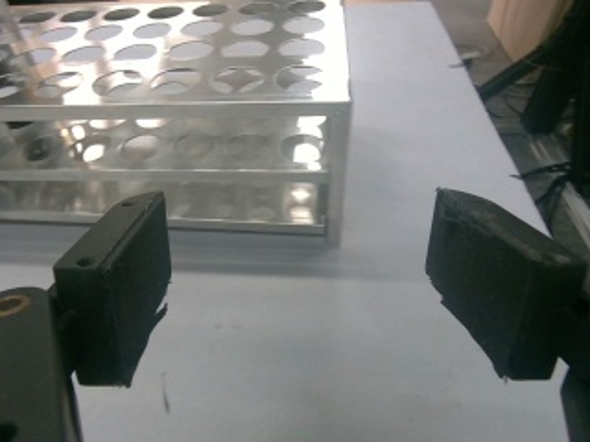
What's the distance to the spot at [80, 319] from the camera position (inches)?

2.7in

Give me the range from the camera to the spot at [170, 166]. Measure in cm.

15.8cm

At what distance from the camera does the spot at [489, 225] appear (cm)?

8.1cm

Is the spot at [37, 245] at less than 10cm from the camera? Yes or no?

no

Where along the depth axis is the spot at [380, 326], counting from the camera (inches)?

6.2in

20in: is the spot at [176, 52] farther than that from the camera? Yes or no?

no

